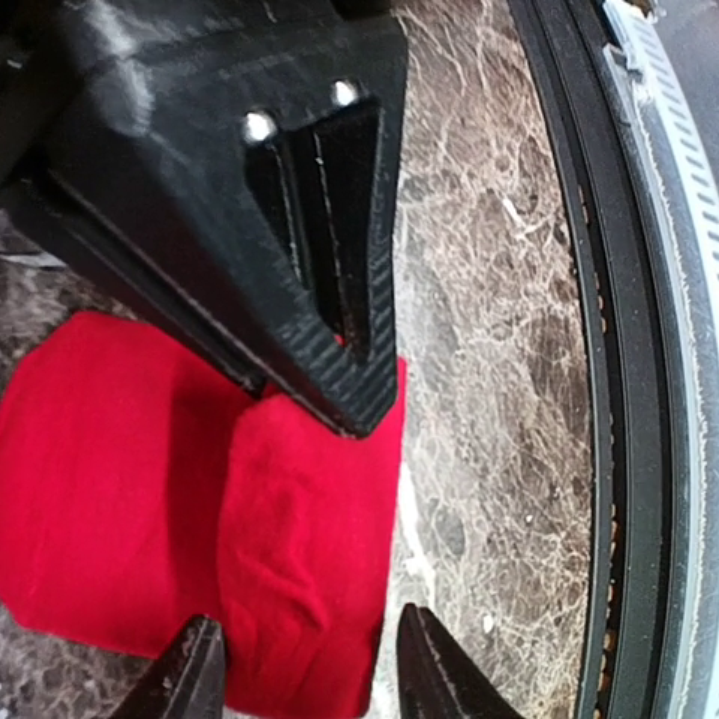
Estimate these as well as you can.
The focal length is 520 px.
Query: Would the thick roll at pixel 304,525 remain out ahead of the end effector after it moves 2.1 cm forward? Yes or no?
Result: No
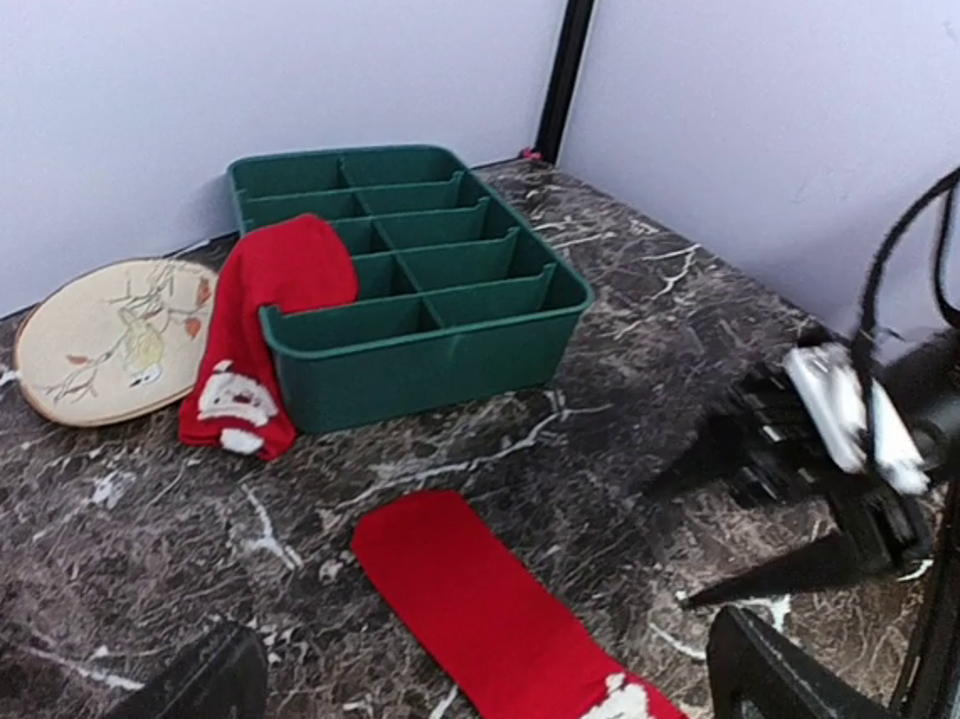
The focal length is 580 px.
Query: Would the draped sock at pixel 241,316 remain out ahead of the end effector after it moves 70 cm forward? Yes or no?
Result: No
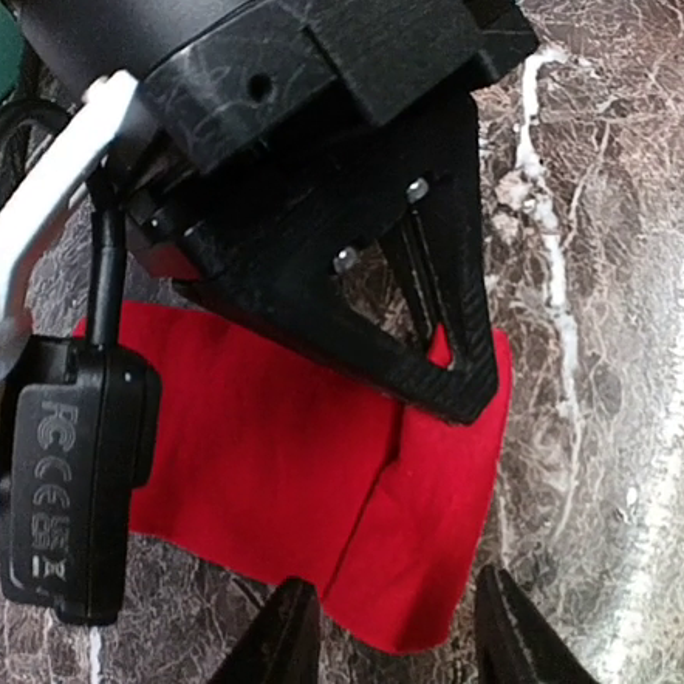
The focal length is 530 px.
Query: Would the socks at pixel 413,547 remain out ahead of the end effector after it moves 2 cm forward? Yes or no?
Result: Yes
